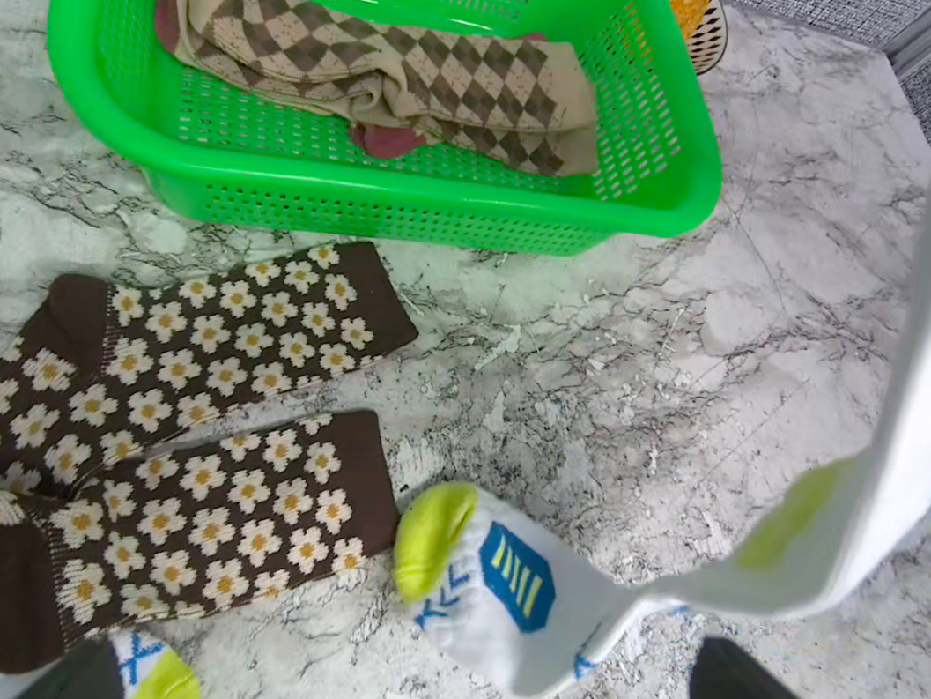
The left-right offset of the tan fabric at <496, 96> with respect to the end effector is 7.3 centimetres right.
The along-axis distance from the fingertips to the tan fabric at <496, 96> works out to 38.1 centimetres.
For the jaws to point directly at the tan fabric at <496, 96>, the camera frame direction is up.
